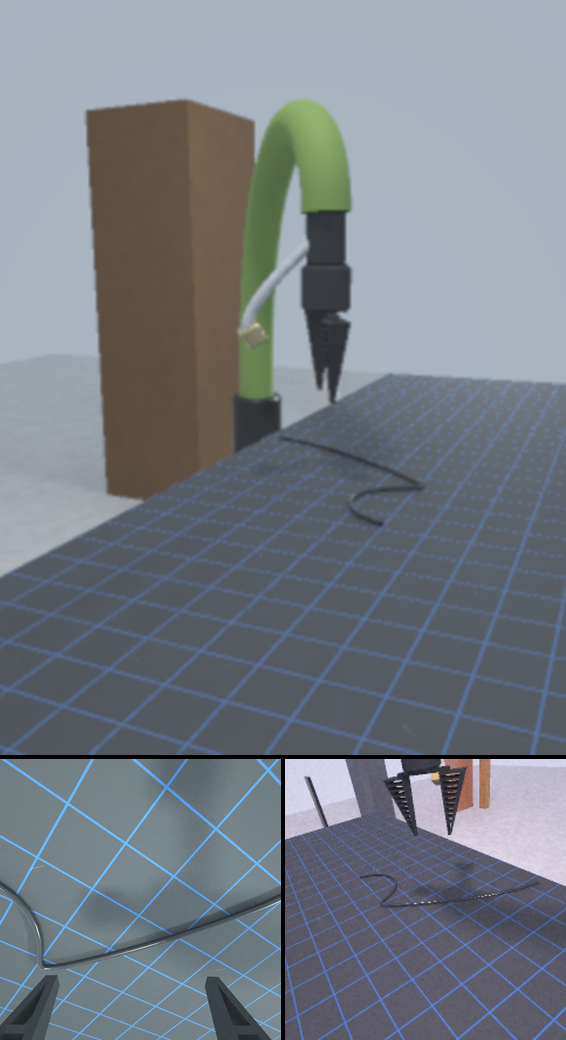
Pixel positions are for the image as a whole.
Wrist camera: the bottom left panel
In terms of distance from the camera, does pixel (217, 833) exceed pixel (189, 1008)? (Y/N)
N
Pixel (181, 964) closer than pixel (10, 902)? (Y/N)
N
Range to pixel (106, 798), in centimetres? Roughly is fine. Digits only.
16
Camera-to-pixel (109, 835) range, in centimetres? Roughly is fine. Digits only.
17
